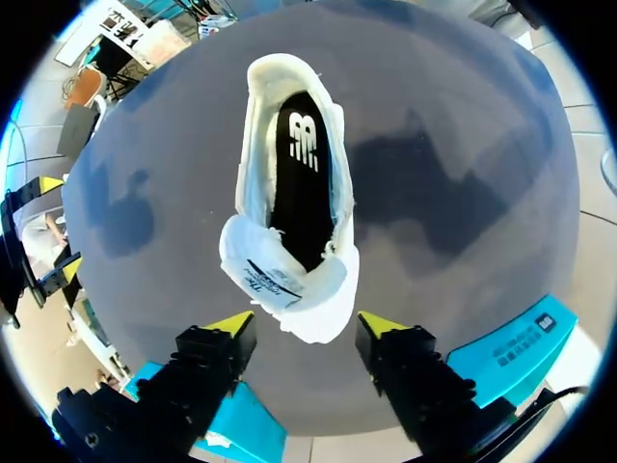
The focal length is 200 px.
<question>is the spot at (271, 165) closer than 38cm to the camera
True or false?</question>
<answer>true</answer>
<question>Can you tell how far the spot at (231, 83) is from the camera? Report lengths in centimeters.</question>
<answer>20.5cm</answer>
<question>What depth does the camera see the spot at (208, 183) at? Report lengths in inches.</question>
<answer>9.4in</answer>
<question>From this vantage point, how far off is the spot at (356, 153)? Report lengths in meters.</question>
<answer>0.213m</answer>
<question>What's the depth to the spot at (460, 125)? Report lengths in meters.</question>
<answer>0.184m</answer>
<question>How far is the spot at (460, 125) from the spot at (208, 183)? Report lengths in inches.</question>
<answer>13.7in</answer>
